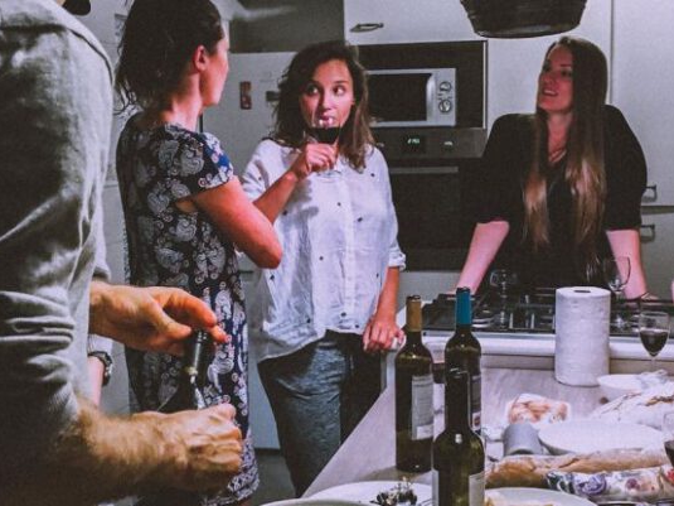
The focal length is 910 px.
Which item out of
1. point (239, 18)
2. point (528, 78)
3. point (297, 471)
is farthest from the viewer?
point (239, 18)

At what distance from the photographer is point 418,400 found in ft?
4.90

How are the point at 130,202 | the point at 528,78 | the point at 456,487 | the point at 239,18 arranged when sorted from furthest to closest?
the point at 239,18 → the point at 528,78 → the point at 130,202 → the point at 456,487

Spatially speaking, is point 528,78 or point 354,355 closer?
point 354,355

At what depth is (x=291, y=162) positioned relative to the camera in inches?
109

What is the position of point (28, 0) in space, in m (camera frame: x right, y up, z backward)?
(-0.28, 0.23, -0.83)

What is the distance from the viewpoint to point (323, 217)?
272 cm

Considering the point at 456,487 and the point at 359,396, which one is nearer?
the point at 456,487

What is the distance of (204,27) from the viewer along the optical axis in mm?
2196

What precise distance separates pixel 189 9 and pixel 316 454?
1258mm

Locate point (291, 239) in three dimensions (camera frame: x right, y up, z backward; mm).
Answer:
(-136, 42, -2737)

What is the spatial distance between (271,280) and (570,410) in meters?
1.18

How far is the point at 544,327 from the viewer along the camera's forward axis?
2.35m

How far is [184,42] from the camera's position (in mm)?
2189

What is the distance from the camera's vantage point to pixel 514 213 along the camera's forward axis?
3043 mm

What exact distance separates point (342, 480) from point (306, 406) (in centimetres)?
112

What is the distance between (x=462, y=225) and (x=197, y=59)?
1.81 m

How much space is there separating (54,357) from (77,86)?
0.25 metres

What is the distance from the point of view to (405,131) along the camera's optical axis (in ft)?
12.3

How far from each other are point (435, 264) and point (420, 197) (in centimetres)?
29

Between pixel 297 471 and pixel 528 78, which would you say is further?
pixel 528 78

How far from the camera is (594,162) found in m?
2.90

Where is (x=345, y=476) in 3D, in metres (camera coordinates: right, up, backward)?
(0.01, -0.37, -1.50)
